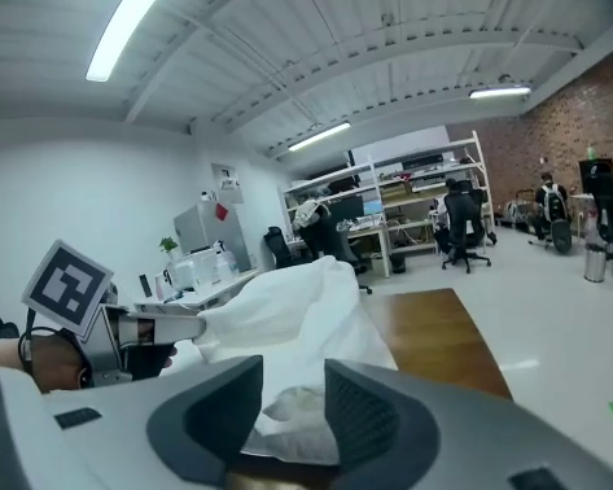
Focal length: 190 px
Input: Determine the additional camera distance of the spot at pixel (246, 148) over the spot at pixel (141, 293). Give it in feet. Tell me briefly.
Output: The spot at pixel (246, 148) is 6.5 feet farther back.
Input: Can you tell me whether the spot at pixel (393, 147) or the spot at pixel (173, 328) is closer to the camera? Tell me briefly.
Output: The spot at pixel (173, 328).
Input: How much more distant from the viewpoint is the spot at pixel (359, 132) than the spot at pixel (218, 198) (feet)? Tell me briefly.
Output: It's 4.6 feet farther away.
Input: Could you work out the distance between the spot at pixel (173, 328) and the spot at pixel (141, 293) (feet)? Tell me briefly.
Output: Best guess: 6.4 feet.
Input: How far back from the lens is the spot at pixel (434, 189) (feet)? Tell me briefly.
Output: Depth: 9.5 feet.
